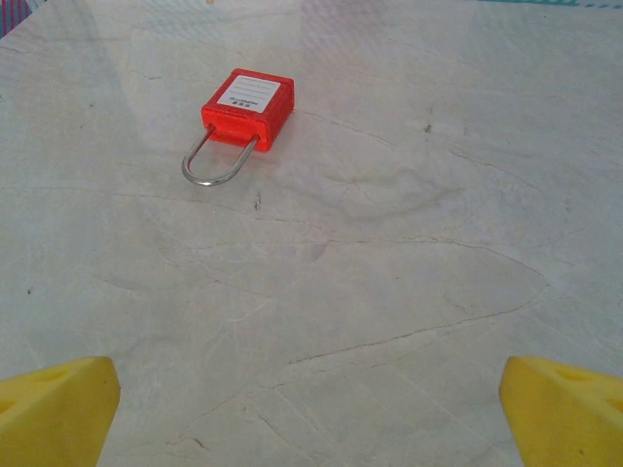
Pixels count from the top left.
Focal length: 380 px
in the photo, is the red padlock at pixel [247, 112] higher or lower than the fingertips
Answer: The red padlock at pixel [247, 112] is higher in the photo.
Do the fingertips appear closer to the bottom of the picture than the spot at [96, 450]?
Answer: No.
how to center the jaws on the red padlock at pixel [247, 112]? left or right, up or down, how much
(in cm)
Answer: Roughly 3.2 cm left and 4.2 cm up.
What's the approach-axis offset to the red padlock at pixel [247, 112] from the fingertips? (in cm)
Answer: Still 14.5 cm.
